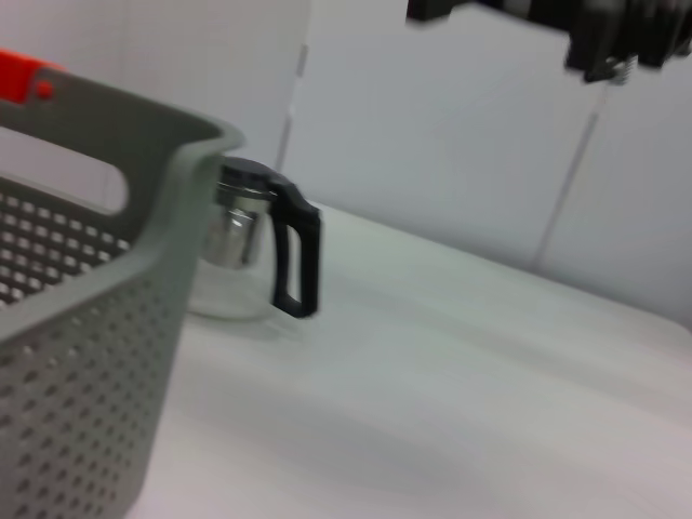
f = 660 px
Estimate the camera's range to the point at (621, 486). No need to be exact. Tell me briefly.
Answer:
Measured from the camera, the point at (621, 486) is 18 in away.
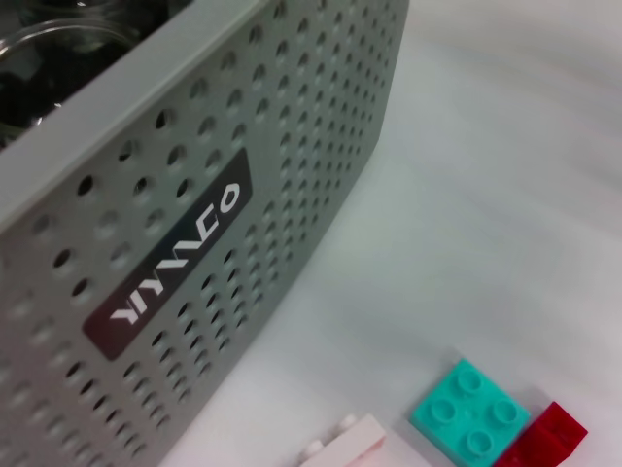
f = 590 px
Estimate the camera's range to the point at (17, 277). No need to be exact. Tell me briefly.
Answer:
Measured from the camera, the point at (17, 277) is 4 in away.
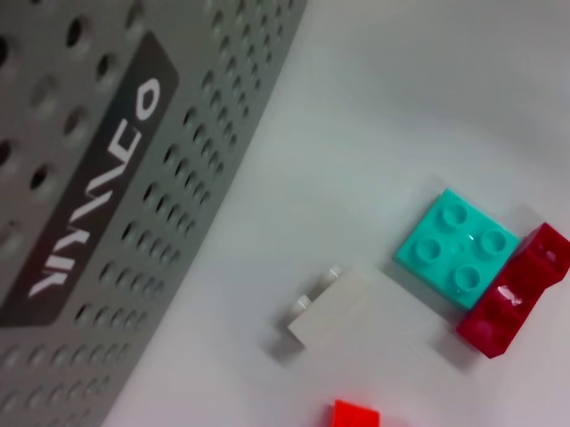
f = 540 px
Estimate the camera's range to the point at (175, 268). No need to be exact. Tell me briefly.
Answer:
Measured from the camera, the point at (175, 268) is 7 in away.
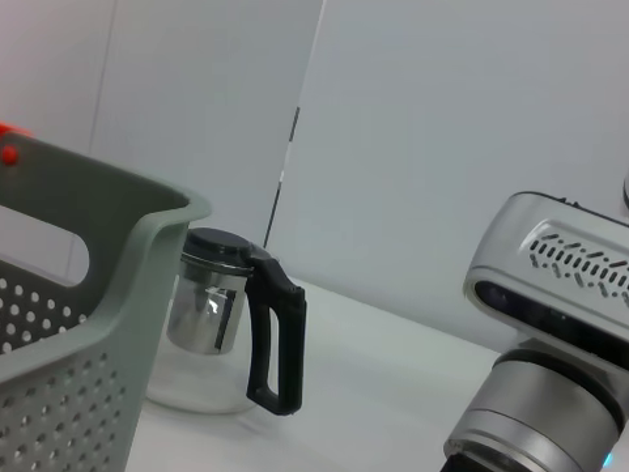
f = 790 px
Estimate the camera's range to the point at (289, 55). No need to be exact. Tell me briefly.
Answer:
Measured from the camera, the point at (289, 55) is 36 in away.
